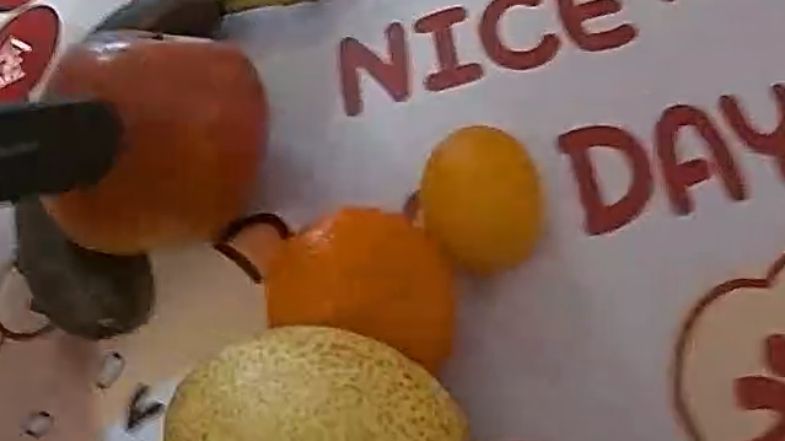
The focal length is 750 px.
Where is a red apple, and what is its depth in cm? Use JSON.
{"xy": [187, 98], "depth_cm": 18.1}
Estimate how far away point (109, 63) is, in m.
0.18
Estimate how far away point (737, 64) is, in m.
0.18
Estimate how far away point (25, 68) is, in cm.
29.6
